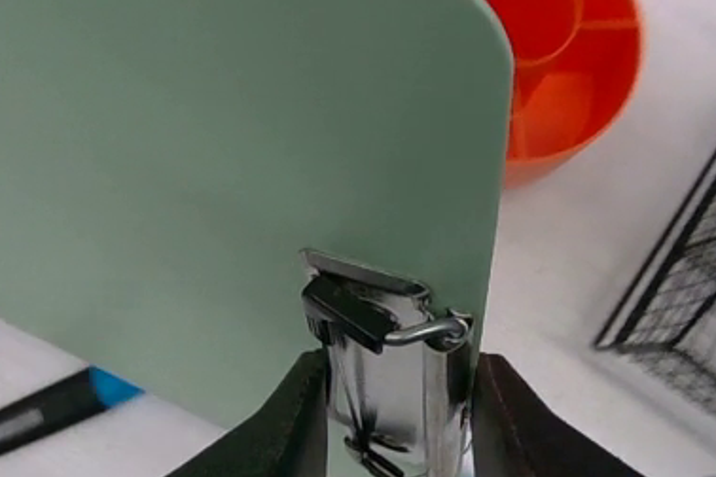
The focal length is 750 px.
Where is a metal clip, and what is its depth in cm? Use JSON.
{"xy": [396, 358], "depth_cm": 12.6}
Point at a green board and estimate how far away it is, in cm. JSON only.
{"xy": [89, 97], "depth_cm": 13.1}
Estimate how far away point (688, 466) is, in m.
0.463
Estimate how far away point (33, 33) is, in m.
0.125
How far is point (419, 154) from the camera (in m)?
0.112
